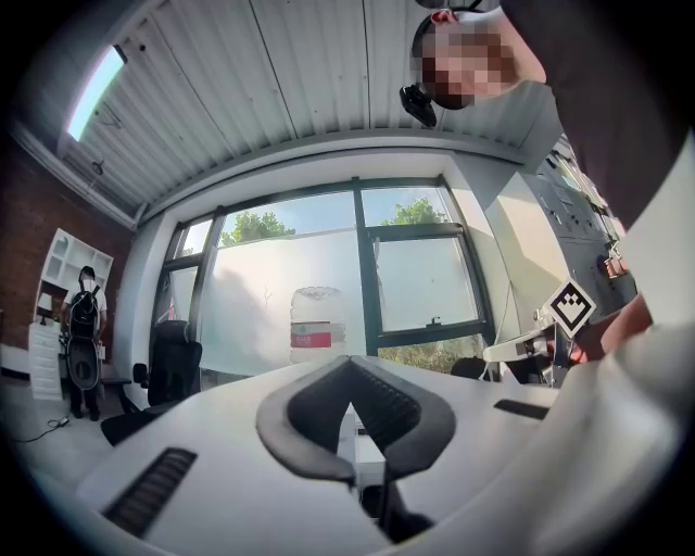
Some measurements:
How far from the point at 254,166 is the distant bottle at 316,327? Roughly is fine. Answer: 1.7 meters.
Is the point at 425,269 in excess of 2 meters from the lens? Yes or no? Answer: No.
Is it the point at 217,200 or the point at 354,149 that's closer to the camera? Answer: The point at 354,149.
